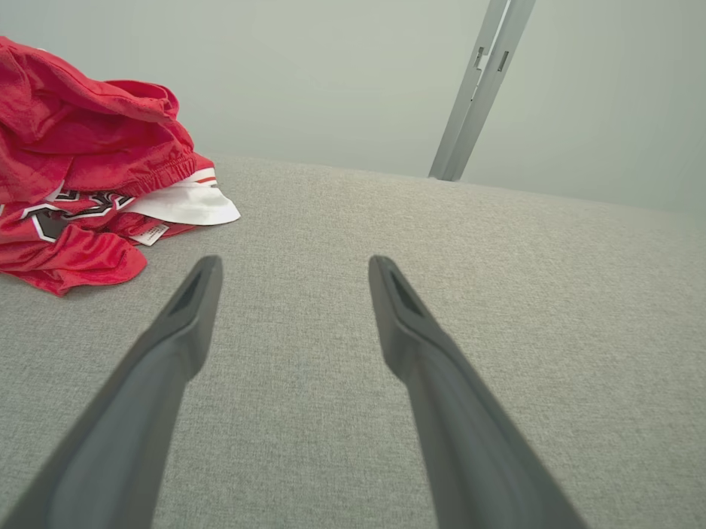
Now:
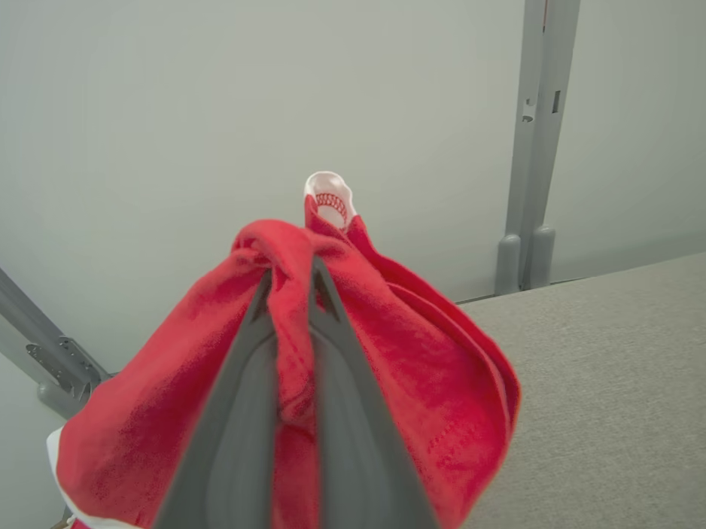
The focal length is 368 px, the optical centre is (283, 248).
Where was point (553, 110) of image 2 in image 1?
[499, 68]
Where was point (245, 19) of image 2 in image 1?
out of view
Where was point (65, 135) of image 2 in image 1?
out of view
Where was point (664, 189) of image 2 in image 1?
[559, 180]
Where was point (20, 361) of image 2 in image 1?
out of view
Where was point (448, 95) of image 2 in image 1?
[424, 15]
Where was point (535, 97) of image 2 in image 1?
[488, 50]
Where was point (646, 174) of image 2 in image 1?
[550, 161]
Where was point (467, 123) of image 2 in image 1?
[431, 49]
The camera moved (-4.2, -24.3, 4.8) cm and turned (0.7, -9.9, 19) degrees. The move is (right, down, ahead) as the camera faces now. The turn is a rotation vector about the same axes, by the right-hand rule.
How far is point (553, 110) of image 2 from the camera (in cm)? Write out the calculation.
Same point in image 1: (499, 68)
Lens distortion: small
With the camera's turn undone = (499, 68) rotated by (-0.7, 9.9, -19) degrees = (510, -24)
Disparity in y = -24 - 110 = -134 px
Pixels from centre = -24 - 248 = -272 px
Depth = (focal length * move down - pixels from centre * move ahead) / disparity = (368 * (-24.3) - (-272) * 4.8) / (-134) = (-8942.4 - (-1305.6)) / (-134) = -7636.8 / (-134) = 57.0 cm
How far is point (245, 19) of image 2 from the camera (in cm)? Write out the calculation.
Same point in image 1: out of view, so can't triangulate
Depth: about 48.0 cm
